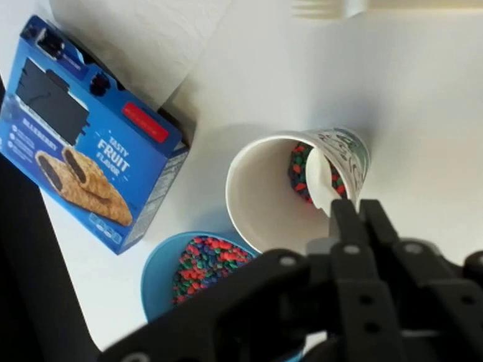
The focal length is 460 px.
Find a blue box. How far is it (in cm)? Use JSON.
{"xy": [97, 148], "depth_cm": 46.0}
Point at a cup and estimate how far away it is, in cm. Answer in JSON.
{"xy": [277, 221], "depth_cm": 34.1}
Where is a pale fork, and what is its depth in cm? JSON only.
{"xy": [324, 4], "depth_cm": 36.8}
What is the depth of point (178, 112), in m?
0.458
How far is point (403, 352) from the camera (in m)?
0.080
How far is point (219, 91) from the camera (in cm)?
43.2
